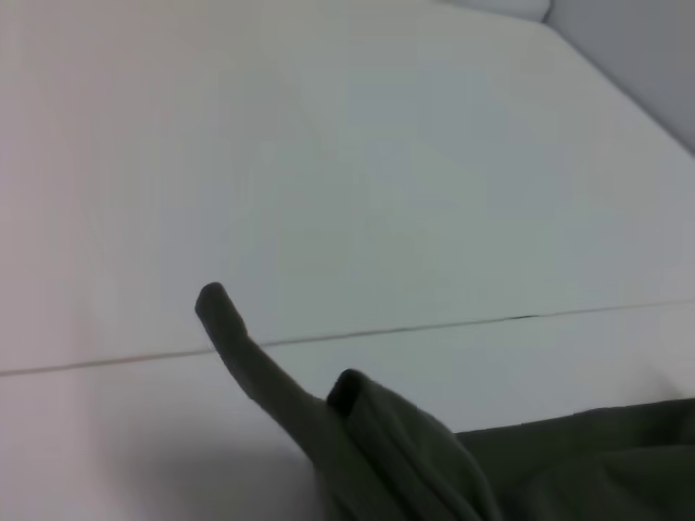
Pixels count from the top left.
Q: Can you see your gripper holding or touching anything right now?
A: I can't see a gripper in this view, so I can't tell whether it is holding or touching anything.
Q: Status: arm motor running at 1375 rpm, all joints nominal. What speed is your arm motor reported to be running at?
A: The arm motor is reported to be running at 1375 rpm.
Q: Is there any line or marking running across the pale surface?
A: Yes, a thin dark line like a seam runs across it from side to side.
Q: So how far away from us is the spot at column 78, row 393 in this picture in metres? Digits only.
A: 0.332
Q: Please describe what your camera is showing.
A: Dark, folded fabric with a narrow piece sticking out lies at the bottom of the view, against a plain whitish surface crossed by a thin line.
